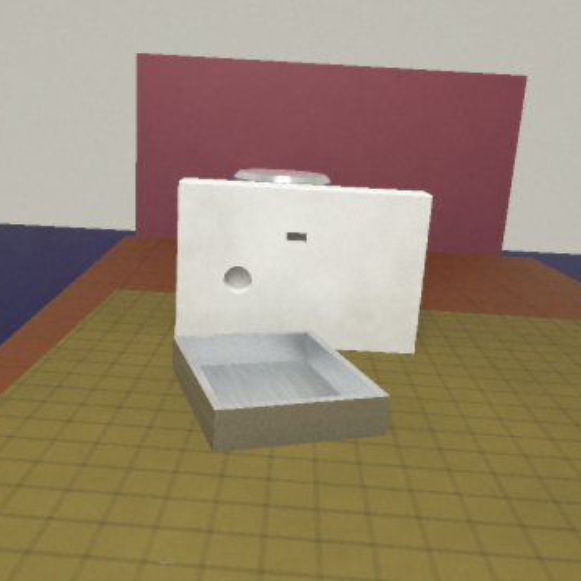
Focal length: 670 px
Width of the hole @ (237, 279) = 0.7 in
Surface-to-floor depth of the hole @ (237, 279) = 0.4 in
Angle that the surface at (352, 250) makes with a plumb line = 0°
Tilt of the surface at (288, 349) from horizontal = 90°
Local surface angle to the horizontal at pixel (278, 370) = 1°
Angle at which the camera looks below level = 14°
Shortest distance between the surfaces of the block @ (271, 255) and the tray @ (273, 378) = 1.0 in
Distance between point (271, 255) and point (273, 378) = 3.5 in
